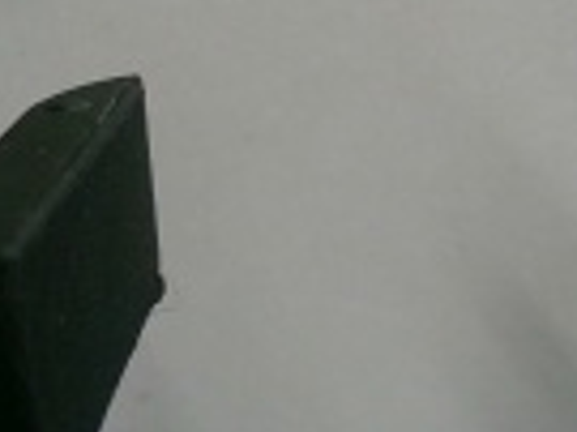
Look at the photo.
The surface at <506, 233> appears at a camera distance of 17.4cm.
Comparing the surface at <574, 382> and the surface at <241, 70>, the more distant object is the surface at <241, 70>.
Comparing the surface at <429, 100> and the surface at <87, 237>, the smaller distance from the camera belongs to the surface at <87, 237>.
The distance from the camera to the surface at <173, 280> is 19.5cm.
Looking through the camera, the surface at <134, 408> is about 18.1cm away.
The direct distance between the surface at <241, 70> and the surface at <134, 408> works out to 8.3cm.
